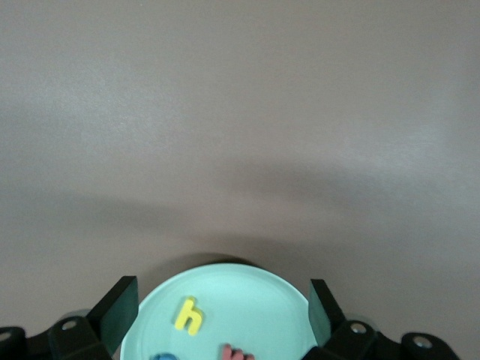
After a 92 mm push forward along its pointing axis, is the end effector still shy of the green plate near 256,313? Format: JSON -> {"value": true}
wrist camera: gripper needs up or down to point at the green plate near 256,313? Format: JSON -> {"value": "down"}
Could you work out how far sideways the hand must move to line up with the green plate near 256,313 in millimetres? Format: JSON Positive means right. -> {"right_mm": 24}
